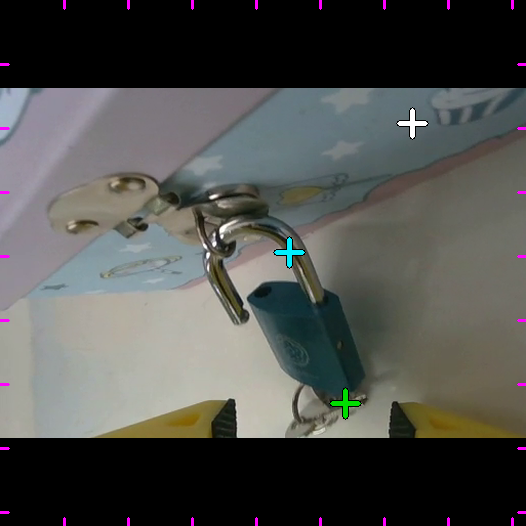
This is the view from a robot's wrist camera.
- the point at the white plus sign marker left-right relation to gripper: right
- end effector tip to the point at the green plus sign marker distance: 0.014 m
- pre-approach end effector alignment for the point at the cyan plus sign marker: 0.005 m left, 0.040 m up
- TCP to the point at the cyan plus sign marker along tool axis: 0.007 m
